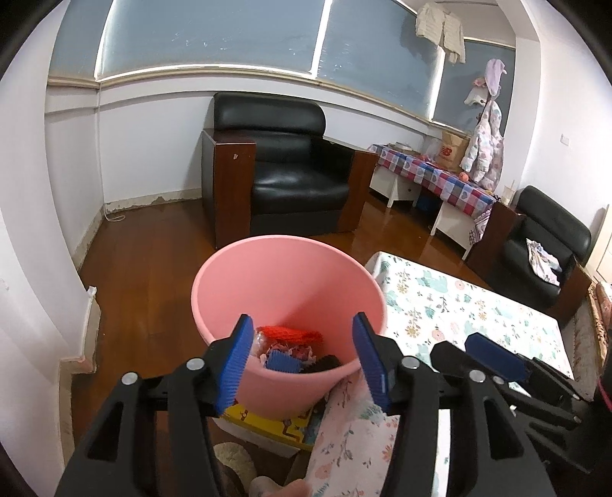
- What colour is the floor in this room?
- The floor is a dark reddish brown.
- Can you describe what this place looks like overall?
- It looks like a lived-in room with white walls, a brown floor and wide windows along the back. There are black armchairs with wooden sides, tables covered in patterned cloths, and a large pink tub in front. Some clothes are hanging up near the windows.
- Given 800 mm, is the checked-cloth side table at pixel <432, 172> nearer the camera than that?
- No
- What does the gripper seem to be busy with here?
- Possibly putting items into or taking them from a tub
- I'd like the distance from the camera to the pink bin at pixel <291, 283>. Answer in millimetres.
- In this image, the depth of the pink bin at pixel <291, 283> is roughly 373 mm.
